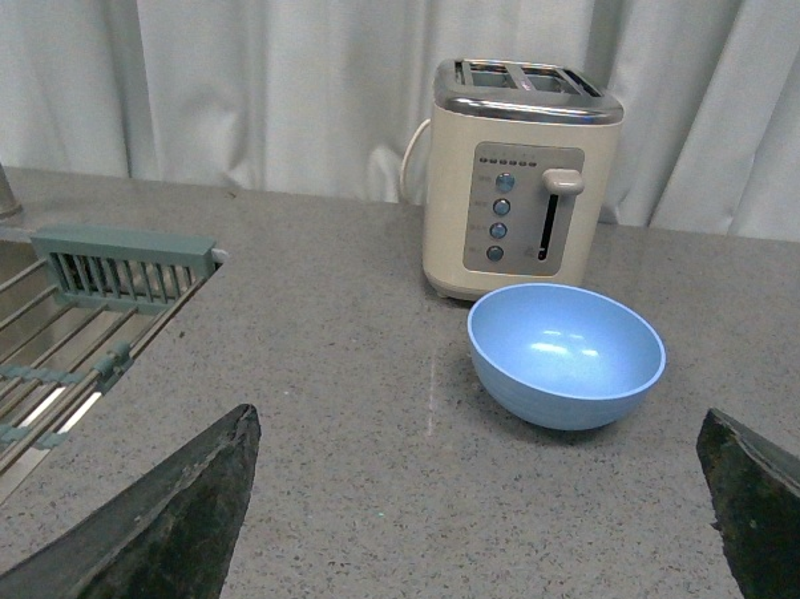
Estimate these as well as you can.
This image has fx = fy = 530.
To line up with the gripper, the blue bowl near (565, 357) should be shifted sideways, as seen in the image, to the left.
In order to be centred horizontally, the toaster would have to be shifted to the left.
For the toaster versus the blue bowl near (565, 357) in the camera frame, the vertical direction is up.
